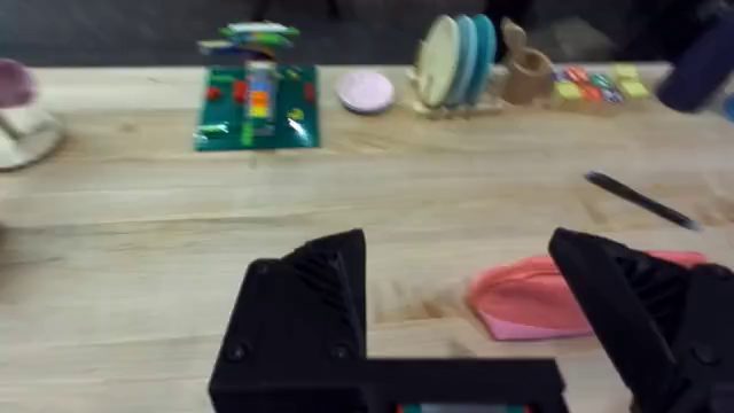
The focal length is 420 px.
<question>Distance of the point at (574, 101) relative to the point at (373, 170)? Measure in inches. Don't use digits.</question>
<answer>twelve inches</answer>
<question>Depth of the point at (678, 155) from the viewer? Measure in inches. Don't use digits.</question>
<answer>twenty-three inches</answer>
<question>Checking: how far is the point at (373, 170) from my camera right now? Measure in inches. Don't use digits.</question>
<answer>twenty-one inches</answer>
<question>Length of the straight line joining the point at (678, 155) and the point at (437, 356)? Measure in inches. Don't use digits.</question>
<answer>eighteen inches</answer>
